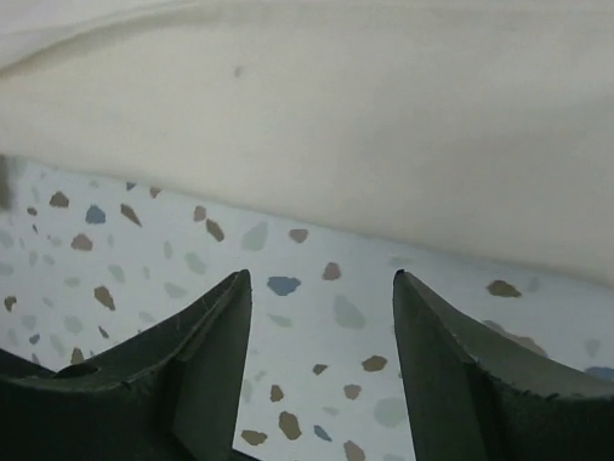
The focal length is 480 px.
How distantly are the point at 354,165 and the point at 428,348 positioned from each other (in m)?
0.126

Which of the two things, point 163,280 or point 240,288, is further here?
point 163,280

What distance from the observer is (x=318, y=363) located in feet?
0.834

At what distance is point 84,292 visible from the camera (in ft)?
1.074

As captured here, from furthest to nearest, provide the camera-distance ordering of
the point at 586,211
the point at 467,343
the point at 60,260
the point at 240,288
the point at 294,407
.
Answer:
the point at 60,260
the point at 294,407
the point at 586,211
the point at 240,288
the point at 467,343

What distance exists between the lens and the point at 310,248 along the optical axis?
0.773 feet

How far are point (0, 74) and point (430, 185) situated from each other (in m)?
0.274

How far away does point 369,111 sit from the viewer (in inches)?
7.96

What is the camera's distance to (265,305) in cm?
25.9

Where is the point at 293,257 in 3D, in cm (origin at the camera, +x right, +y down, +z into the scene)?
(-0.7, 1.4, 24.2)

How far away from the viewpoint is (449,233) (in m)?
0.202

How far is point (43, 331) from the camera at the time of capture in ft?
1.196

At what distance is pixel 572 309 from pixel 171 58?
0.713ft

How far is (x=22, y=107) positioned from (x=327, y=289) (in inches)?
8.67

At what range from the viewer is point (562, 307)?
189mm

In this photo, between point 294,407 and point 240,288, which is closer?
point 240,288

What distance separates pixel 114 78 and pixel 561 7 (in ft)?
0.712

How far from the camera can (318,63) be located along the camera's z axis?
0.676 feet

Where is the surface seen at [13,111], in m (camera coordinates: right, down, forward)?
(-0.181, -0.074, 0.299)

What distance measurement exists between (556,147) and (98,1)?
0.767ft

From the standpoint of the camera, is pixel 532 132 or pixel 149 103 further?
pixel 149 103

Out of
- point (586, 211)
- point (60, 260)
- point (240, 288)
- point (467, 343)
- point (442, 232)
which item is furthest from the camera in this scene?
point (60, 260)

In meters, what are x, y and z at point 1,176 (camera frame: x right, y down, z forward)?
(-0.210, -0.037, 0.333)
